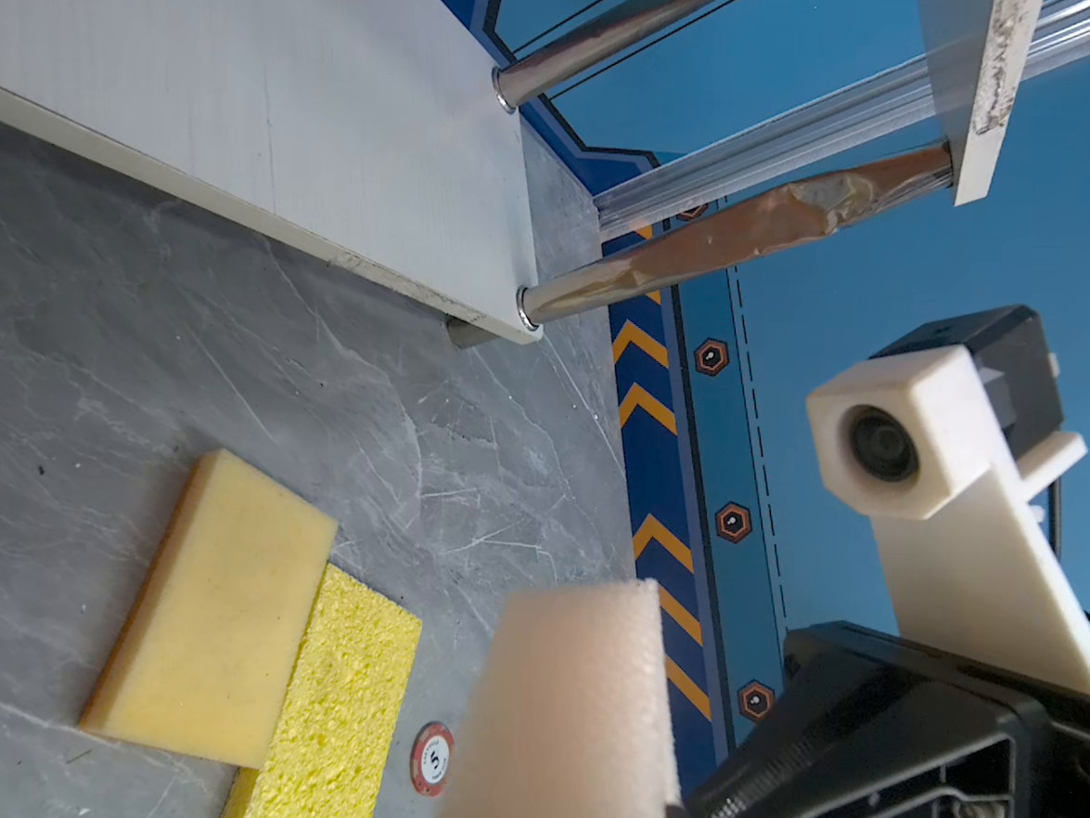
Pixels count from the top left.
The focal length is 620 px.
Q1. Judging by the image, how wide do you think the pale sponge at (193, 680) is, in cm? Round it. Say it as you would aloud.
A1. seven centimetres

Q2. The pale sponge at (193, 680) is how far from the coarse yellow rectangular sponge at (304, 804), in cm? Round it. Say it as you would aloud.
A2. eight centimetres

Q3. How far off is the coarse yellow rectangular sponge at (304, 804) from whoever took this picture, in cm? Round it. Say it as you would aloud.
A3. thirty centimetres

